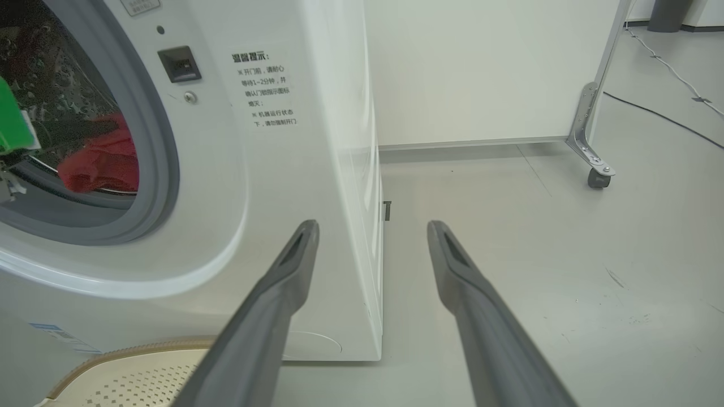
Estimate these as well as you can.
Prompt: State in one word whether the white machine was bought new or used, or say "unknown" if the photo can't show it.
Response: Unknown

Prompt: How far is point (585, 126) located from the caster near (599, 180)? In centimetres, please.
Response: about 18.1 cm

Prompt: Quick one: point (281, 194) or the caster near (599, 180), which is farther out from the camera?
Response: the caster near (599, 180)

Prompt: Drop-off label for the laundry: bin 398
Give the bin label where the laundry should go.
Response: Bin 398

Prompt: depth of point (193, 122)
In centimetres, please.
Response: about 20.4 cm

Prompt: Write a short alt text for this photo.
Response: Open gripper beside a white washing machine

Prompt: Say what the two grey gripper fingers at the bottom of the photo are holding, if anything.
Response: Nothing

Prompt: At what distance from the camera does point (91, 262) appear? In centimetres, please.
Response: about 33.0 cm

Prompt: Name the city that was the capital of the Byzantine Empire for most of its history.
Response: Constantinople was the capital of the Byzantine Empire for most of its history.

